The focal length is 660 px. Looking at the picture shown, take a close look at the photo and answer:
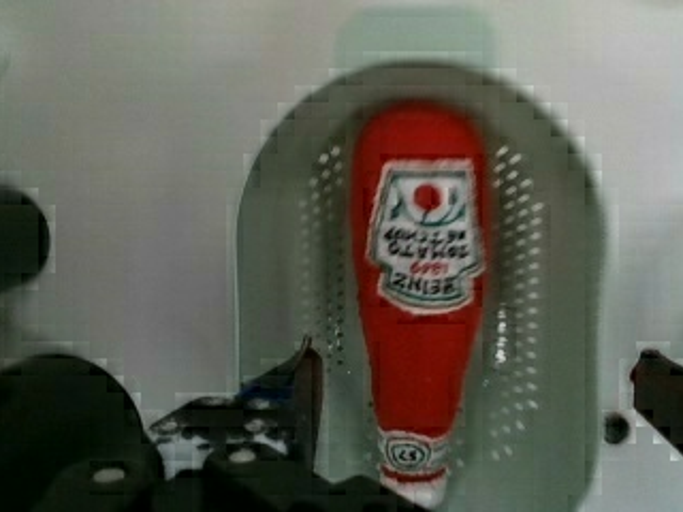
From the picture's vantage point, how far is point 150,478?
0.097 metres

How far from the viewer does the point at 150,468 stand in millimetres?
101

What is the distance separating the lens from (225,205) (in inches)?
14.78

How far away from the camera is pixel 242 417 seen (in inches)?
4.65

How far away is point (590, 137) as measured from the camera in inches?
14.81

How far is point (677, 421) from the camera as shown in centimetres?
14.8

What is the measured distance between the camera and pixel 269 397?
0.126 m

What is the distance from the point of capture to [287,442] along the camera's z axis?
111 millimetres
